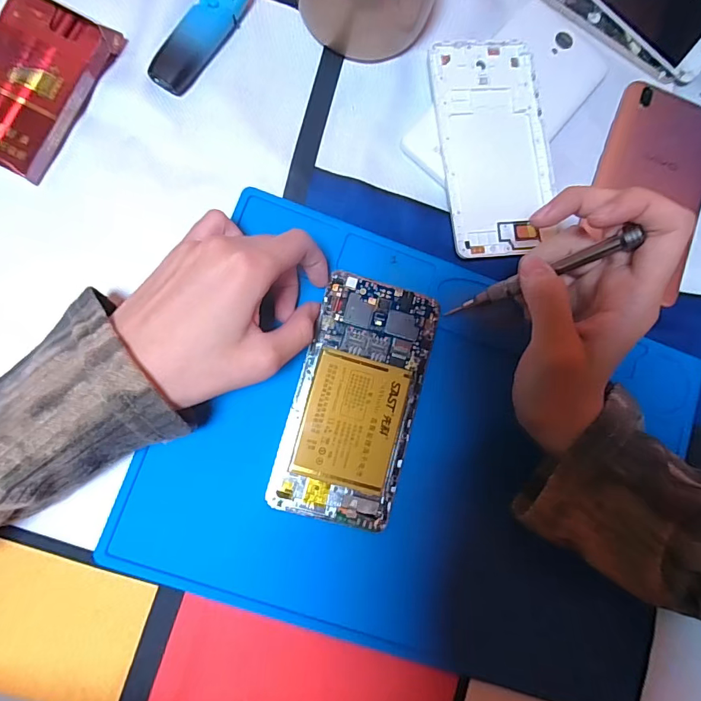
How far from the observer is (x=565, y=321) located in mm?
203

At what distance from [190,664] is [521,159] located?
1.169 feet

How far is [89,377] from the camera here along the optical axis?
0.188m

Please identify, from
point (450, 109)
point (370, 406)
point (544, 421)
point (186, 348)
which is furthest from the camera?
point (450, 109)

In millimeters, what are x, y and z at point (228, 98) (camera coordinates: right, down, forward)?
(-76, -158, 279)

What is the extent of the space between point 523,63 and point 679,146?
4.86 inches

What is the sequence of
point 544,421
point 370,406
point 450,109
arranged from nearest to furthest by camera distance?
point 544,421, point 370,406, point 450,109

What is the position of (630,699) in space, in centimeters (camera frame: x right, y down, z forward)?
(16.6, 20.7, 26.5)

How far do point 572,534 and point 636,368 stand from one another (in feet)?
0.397

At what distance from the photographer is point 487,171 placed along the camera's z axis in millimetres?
285

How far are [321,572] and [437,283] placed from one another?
0.185 meters

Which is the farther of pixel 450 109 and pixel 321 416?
pixel 450 109

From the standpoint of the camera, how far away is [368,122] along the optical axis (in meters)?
0.291

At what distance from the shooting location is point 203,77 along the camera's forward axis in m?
0.278

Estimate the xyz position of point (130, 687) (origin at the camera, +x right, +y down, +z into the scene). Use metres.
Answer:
(-0.117, 0.179, 0.236)

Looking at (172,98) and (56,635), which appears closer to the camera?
(56,635)

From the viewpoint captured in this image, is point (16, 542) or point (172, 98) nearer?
point (16, 542)

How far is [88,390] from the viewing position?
7.34 inches

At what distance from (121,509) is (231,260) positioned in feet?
0.498

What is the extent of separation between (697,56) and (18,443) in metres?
0.473

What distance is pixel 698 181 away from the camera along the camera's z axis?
308 millimetres

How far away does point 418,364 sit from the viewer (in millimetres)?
266

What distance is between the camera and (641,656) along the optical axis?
268mm
